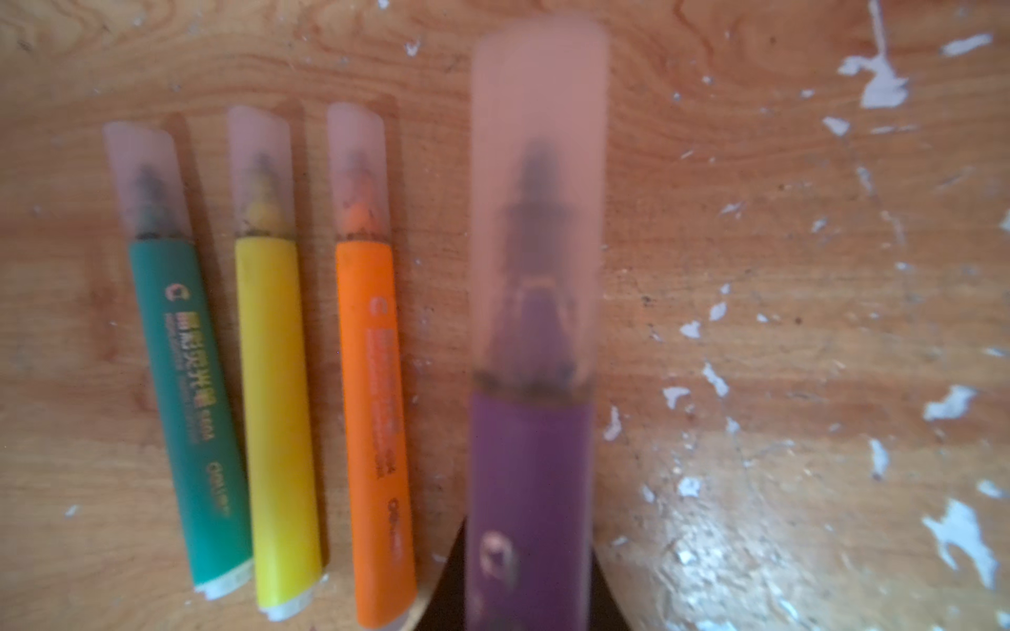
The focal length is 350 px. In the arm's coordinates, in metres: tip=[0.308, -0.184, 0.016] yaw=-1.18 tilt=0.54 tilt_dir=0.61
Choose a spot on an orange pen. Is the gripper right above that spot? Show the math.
Orange pen: at (371, 409)
Going straight down, the gripper lands at: (513, 496)
Error right in the picture ≈ -0.036 m
Error up in the picture ≈ 0.025 m
Picture right, in the arm's axes = (cos(yaw), sin(yaw)) = (cos(-1.18), sin(-1.18)) = (0.381, -0.925)
Picture up, in the arm's axes = (-sin(yaw), cos(yaw)) = (0.925, 0.381)
Move = error right × picture right + error up × picture up = -0.036 × (0.381, -0.925) + 0.025 × (0.925, 0.381) = (0.009, 0.043) m
Target = tip + move = (0.308, -0.184) + (0.009, 0.043) = (0.317, -0.141) m
Length of the move = √(0.009² + 0.043²) = 0.044 m
Lined up (within 0.02 m)? 0.044 ≥ 0.02, so no
